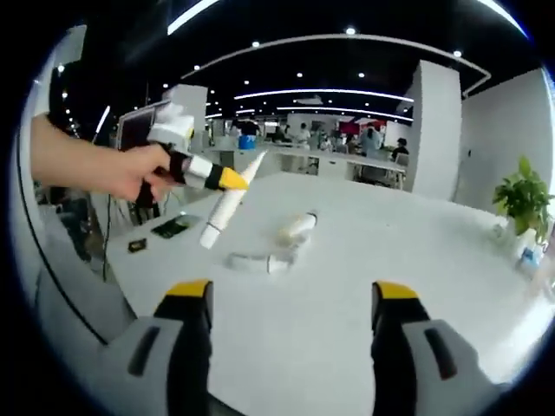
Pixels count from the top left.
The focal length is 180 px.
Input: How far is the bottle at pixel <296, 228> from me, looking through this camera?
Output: About 444 millimeters.
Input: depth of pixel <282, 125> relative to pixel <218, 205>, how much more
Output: About 5132 millimeters.
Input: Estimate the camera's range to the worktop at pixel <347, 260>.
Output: About 377 millimeters.
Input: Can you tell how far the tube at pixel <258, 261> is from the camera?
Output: About 332 millimeters.
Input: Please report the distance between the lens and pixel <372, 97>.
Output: About 4653 millimeters.
